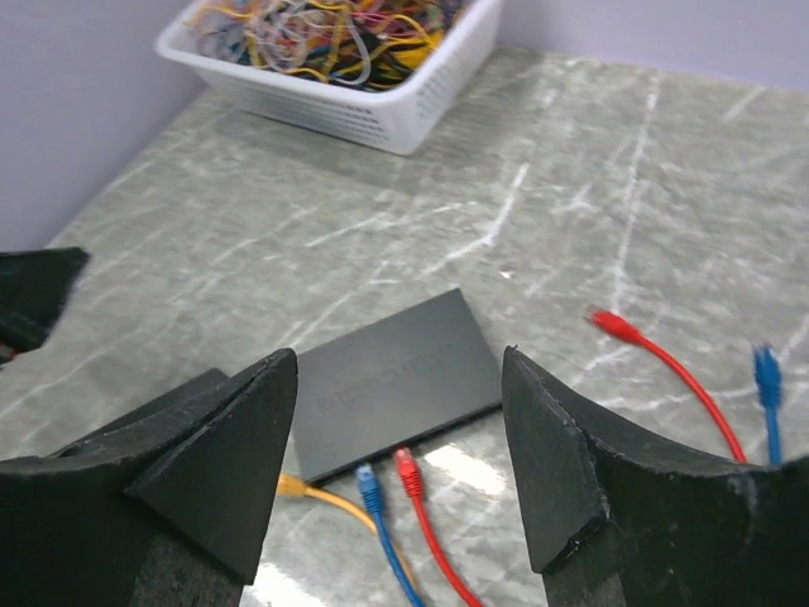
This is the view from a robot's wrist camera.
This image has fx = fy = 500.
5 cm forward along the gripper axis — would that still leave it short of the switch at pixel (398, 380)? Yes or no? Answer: yes
